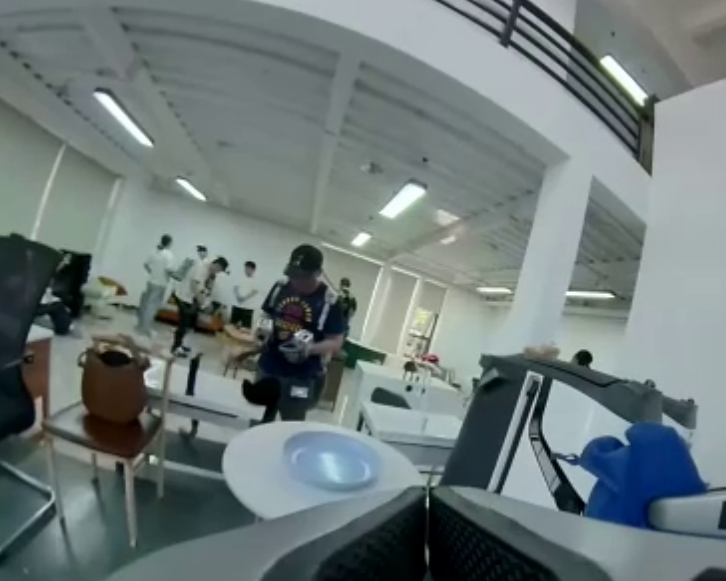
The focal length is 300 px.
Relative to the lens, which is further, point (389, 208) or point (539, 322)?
point (389, 208)

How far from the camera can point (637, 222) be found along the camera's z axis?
5.899 ft

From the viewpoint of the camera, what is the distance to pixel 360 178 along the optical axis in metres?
3.777

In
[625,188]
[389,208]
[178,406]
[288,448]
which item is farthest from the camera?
[389,208]

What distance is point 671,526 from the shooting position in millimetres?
93

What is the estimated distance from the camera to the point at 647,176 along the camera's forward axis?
176.9 cm

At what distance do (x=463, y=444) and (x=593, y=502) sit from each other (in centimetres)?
107.2

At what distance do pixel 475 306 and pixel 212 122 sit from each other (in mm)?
5017

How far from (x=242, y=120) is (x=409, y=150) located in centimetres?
182.3

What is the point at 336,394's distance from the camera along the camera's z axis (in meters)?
3.596

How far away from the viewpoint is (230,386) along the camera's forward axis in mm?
1553

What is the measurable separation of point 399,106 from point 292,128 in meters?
1.312

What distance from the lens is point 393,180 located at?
3.516m

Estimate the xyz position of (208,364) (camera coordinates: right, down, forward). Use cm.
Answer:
(-219.0, 96.6, 404.8)

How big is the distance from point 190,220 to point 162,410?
511.0 centimetres

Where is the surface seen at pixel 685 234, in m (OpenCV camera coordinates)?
(2.192, -0.506, 1.403)

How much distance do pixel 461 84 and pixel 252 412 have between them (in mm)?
1971

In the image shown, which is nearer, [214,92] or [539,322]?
[539,322]

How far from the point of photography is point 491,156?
236.1cm

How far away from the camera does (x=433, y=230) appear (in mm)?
4715

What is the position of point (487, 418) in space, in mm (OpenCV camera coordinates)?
(464, 481, 1005)

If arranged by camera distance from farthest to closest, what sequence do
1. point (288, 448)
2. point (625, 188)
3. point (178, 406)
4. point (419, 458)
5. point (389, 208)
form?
point (389, 208), point (625, 188), point (419, 458), point (178, 406), point (288, 448)

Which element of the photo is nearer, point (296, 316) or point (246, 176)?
point (296, 316)
